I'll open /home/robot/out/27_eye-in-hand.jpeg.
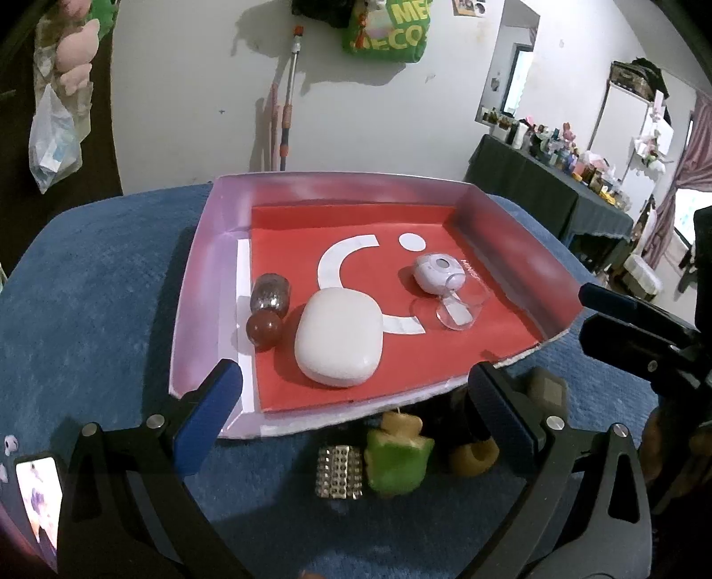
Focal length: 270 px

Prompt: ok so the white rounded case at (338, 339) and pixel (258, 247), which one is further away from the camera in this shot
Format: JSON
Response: {"estimate": "pixel (258, 247)"}

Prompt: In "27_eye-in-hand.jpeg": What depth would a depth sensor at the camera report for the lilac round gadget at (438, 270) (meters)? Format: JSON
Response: {"estimate_m": 0.25}

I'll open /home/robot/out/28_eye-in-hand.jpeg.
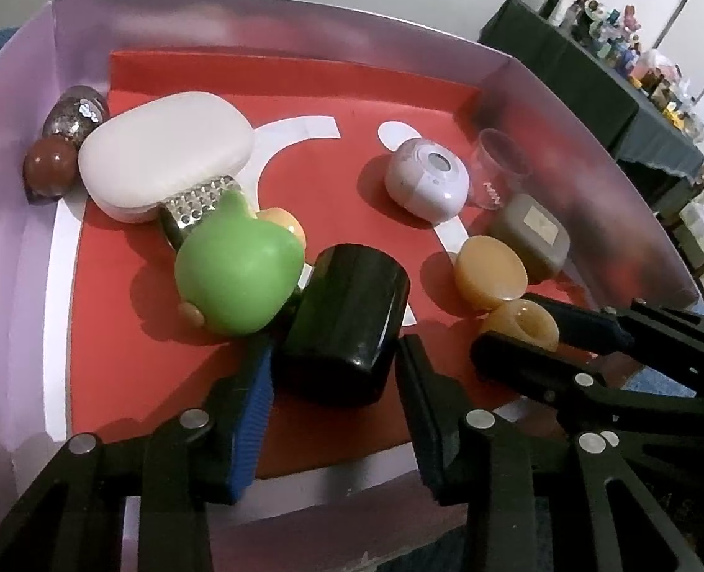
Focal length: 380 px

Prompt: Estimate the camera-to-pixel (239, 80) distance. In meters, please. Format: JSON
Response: {"estimate_m": 0.19}

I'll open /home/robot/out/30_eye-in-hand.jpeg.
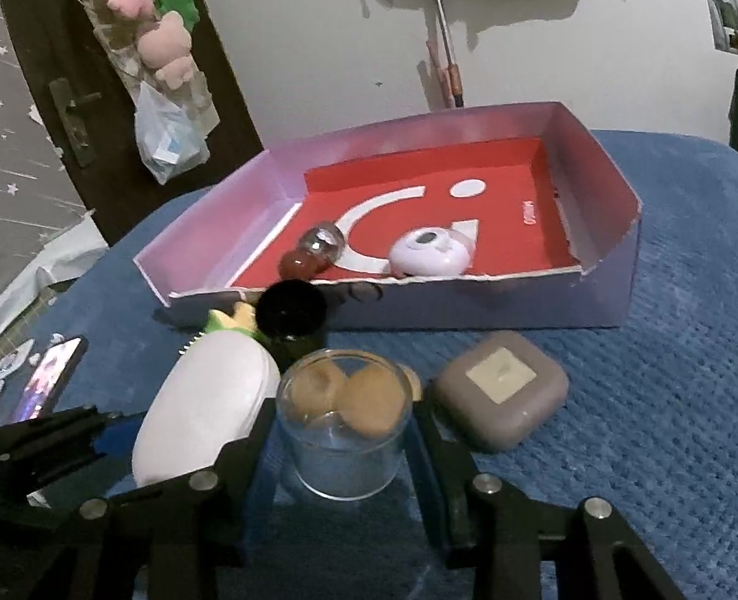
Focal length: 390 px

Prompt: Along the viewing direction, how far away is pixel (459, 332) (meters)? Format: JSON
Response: {"estimate_m": 0.20}

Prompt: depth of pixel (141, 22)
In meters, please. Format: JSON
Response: {"estimate_m": 0.71}

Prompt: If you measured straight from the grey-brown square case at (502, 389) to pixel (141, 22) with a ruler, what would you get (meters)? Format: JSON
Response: {"estimate_m": 1.20}

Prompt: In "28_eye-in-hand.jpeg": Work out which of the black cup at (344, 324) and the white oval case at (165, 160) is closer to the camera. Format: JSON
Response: {"estimate": "black cup"}

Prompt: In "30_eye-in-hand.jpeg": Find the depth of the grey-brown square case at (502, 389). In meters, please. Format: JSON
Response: {"estimate_m": 0.14}

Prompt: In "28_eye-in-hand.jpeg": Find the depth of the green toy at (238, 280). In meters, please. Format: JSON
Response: {"estimate_m": 0.11}

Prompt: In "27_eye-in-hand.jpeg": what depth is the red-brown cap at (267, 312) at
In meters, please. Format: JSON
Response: {"estimate_m": 0.18}

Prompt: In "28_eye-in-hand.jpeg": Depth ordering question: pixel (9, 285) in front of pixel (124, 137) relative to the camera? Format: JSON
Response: {"estimate": true}

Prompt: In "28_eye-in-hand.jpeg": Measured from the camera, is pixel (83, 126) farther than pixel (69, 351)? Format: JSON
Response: {"estimate": true}

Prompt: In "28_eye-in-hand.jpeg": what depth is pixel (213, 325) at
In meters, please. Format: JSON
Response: {"estimate_m": 0.11}

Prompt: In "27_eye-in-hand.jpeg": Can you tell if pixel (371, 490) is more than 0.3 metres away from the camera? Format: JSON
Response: {"estimate": false}

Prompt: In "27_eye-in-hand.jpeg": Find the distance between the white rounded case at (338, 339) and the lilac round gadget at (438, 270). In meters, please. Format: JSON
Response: {"estimate_m": 0.13}

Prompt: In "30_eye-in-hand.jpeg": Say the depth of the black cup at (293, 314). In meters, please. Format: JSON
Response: {"estimate_m": 0.19}

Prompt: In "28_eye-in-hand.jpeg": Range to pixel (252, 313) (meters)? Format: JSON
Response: {"estimate_m": 0.11}

